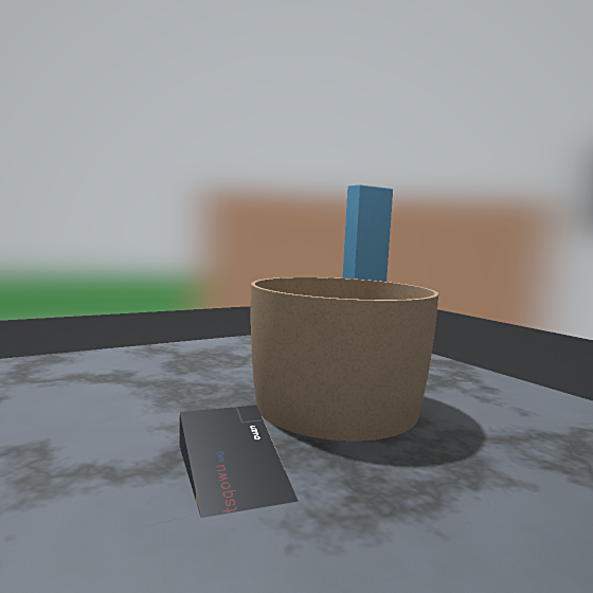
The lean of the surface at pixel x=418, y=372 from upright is 5°.
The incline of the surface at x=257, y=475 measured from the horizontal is 16°.
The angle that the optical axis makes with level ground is 8°.
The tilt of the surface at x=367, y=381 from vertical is 5°.
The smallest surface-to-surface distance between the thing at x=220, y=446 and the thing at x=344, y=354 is 2 cm.
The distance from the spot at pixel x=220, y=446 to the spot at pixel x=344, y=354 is 8 cm.
